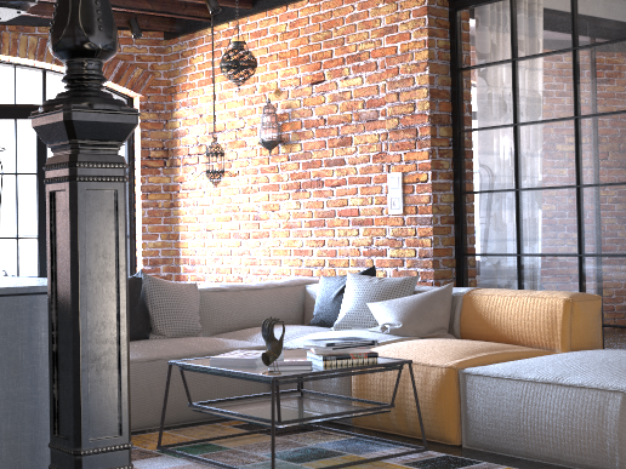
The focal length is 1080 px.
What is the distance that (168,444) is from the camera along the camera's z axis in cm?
494

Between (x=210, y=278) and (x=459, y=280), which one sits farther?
(x=210, y=278)

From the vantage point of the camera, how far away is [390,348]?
17.5 ft

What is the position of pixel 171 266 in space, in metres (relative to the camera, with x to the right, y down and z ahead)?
(-1.15, 0.26, 8.74)

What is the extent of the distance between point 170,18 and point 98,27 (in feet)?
20.2

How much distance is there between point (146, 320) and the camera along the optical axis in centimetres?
594

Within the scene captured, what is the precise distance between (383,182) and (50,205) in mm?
4378

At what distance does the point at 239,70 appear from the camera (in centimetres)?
729

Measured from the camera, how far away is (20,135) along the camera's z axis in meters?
44.8

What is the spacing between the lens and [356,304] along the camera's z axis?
20.1 feet

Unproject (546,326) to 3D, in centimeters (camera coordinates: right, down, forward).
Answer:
(115, 45, 538)

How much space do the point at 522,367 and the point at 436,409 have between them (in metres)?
0.45

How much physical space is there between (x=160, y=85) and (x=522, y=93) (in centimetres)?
354

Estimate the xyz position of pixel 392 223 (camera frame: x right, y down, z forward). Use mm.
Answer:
(494, -69, 6740)

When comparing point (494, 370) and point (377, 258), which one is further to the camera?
point (377, 258)

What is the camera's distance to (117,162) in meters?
2.54

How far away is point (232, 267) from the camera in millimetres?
8082

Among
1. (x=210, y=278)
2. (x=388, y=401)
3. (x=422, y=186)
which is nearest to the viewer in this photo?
(x=388, y=401)

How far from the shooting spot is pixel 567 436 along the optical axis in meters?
4.36

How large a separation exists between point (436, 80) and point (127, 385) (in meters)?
4.34

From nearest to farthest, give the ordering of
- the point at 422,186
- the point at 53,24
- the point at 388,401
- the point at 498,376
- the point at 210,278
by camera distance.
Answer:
the point at 53,24, the point at 498,376, the point at 388,401, the point at 422,186, the point at 210,278

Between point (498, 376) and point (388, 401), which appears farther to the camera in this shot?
point (388, 401)

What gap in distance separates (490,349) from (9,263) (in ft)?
137
